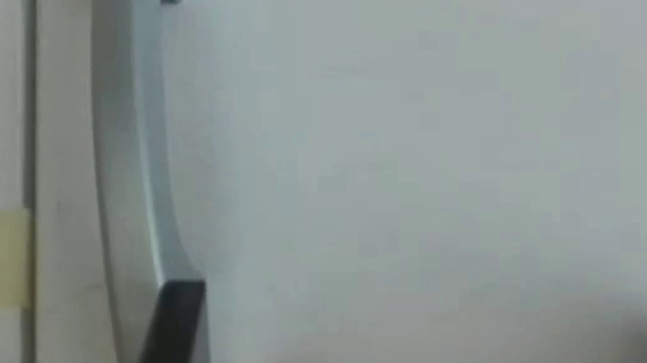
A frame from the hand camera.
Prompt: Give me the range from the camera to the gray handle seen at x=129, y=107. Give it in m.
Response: Roughly 0.190 m.

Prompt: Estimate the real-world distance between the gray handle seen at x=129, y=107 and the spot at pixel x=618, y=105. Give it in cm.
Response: The distance is about 10.1 cm.

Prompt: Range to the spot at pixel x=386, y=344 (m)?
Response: Somewhere near 0.183 m.

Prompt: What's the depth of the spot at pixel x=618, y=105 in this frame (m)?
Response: It's 0.194 m away.

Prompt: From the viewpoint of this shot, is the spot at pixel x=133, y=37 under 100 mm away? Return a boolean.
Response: false

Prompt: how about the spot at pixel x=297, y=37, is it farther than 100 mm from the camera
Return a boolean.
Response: true

